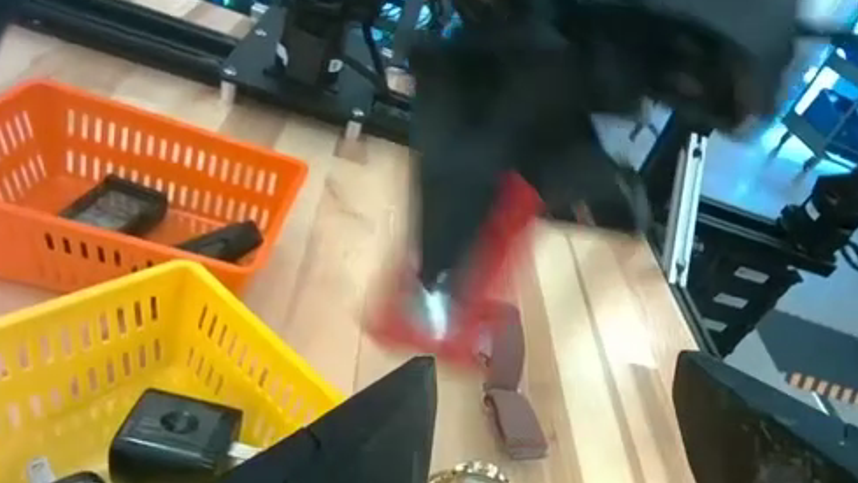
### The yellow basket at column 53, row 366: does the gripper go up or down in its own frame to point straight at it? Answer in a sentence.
For pointing at the yellow basket at column 53, row 366, the required vertical shift in the gripper's frame is down.

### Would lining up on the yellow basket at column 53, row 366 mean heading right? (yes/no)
No

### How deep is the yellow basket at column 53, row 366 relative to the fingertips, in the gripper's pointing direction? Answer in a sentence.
The approach depth from the fingertips to the yellow basket at column 53, row 366 is about 10.2 cm.

